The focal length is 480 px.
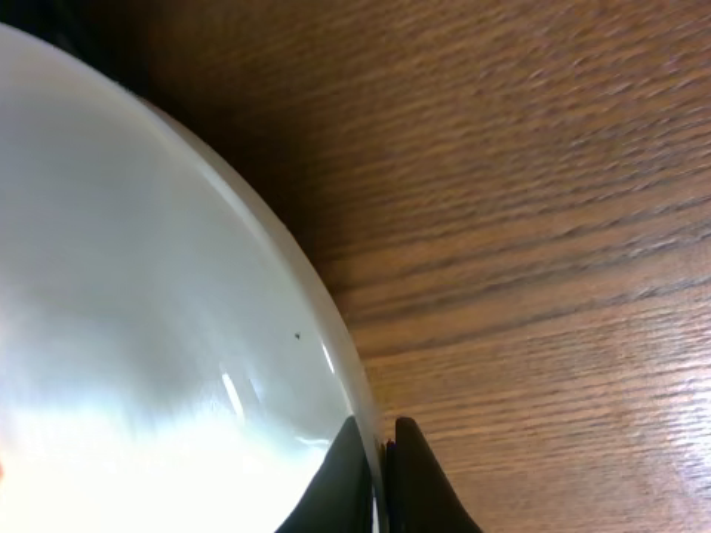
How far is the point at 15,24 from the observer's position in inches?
4.80

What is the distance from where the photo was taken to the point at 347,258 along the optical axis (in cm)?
12.4

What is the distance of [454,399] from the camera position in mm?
127

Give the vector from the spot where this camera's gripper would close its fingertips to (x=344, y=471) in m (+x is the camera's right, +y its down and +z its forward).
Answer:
(-0.006, -0.005, -0.025)

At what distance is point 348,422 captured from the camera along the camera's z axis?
88 millimetres

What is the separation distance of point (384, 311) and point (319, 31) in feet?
0.23

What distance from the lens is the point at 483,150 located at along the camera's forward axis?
0.357 ft

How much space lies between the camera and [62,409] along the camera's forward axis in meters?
0.14

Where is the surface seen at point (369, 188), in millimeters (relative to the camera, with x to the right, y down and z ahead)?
(4, -19, 117)

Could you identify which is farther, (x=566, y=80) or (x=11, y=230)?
(x=11, y=230)

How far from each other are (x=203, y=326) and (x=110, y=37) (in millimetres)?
76

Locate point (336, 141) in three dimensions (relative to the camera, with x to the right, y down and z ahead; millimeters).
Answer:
(-4, -30, 116)

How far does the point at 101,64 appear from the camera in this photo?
12.4 centimetres

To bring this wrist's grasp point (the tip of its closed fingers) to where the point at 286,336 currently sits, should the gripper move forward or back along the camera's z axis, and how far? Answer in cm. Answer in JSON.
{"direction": "forward", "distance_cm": 1.9}

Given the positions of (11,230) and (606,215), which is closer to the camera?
(606,215)

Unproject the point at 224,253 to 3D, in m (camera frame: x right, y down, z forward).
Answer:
(-0.030, -0.003, 0.114)

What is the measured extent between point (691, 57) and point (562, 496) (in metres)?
0.11

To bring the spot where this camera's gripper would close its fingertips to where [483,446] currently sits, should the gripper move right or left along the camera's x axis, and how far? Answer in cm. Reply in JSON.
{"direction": "right", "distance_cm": 3.0}

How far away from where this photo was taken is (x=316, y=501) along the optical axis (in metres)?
0.06

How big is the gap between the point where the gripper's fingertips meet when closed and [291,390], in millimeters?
30

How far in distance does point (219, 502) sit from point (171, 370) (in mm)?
38

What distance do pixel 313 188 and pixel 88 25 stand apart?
0.07 metres

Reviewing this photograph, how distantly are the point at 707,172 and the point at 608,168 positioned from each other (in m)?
0.02

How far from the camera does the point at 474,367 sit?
0.12 m
